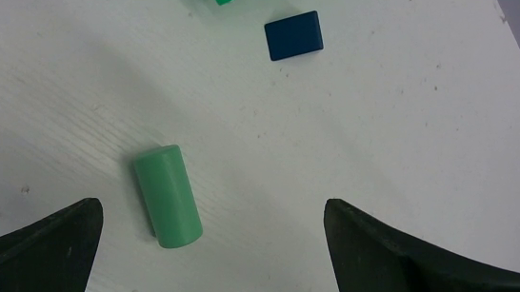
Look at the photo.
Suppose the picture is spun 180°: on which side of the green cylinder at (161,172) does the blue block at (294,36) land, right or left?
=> Left.
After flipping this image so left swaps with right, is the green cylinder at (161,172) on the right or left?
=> Right.
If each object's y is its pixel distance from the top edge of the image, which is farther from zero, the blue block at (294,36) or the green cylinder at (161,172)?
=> The green cylinder.
